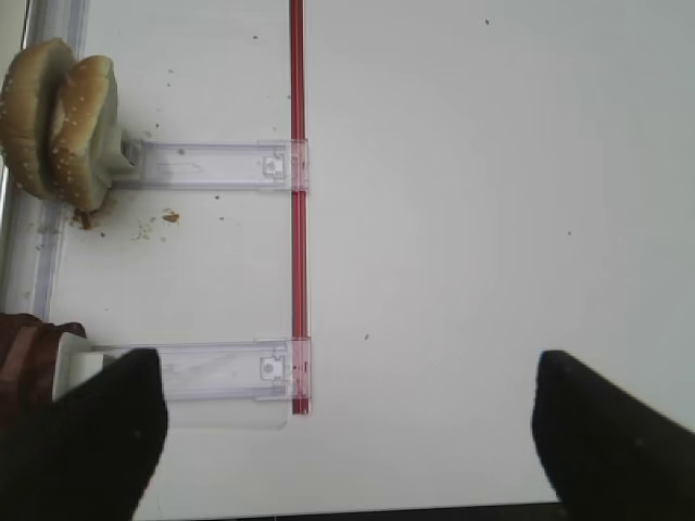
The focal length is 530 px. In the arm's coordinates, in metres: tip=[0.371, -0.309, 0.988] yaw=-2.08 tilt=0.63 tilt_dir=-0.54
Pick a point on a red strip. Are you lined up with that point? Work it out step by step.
Red strip: at (300, 306)
Where the gripper would land if it went straight down: (336, 384)
Error right in the image ≈ -0.026 m
Error up in the image ≈ 0.050 m
Image right, in the arm's axes = (cos(yaw), sin(yaw)) = (cos(-2.08), sin(-2.08)) = (-0.487, -0.873)
Image up, in the arm's axes = (-sin(yaw), cos(yaw)) = (0.873, -0.487)
Move = error right * image right + error up * image up = -0.026 * (-0.487, -0.873) + 0.050 * (0.873, -0.487) = (0.056, -0.002) m
New position = tip + move = (0.371, -0.309) + (0.056, -0.002) = (0.427, -0.311) m
Distance to move = sqrt(0.056^2 + (-0.002)^2) = 0.056 m
Lined up (within 0.02 m)? 0.056 >= 0.02, so no
